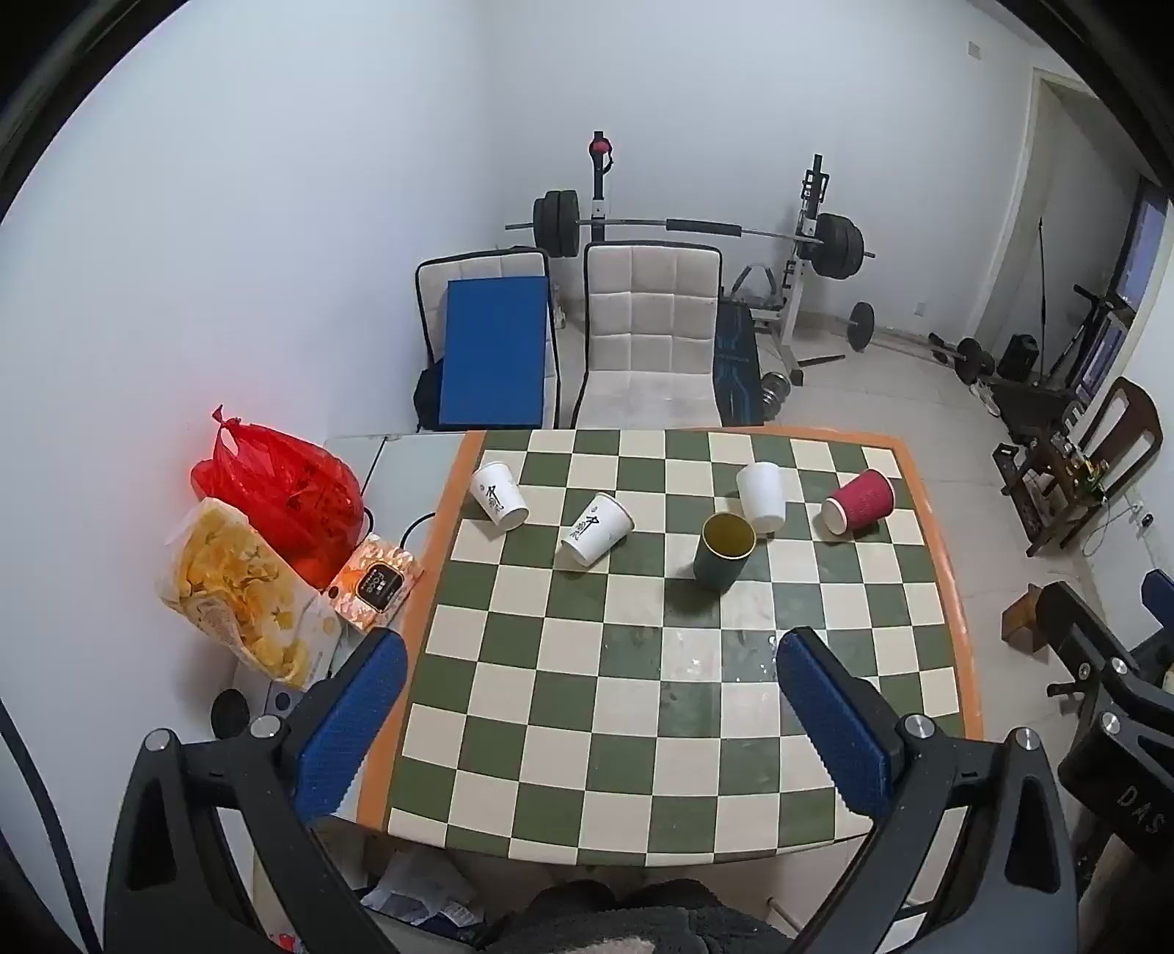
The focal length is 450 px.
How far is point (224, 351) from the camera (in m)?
0.536
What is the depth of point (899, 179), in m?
1.644
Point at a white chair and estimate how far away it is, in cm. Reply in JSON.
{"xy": [650, 331], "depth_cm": 122.7}
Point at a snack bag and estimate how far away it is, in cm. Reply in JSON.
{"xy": [239, 588], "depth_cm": 37.1}
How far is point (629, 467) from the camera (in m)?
0.700
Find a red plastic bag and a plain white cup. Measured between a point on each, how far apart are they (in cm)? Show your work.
Red plastic bag: pixel (283, 489), depth ≈ 50.4 cm
Plain white cup: pixel (761, 496), depth ≈ 61.4 cm
Offset across the image ≈ 66.1 cm
Depth offset = 61.4 - 50.4 = 11.0 cm
Straight-line distance = √(offset across the image² + depth offset²) = √(66.1² + 11.0²) = 67.0 cm
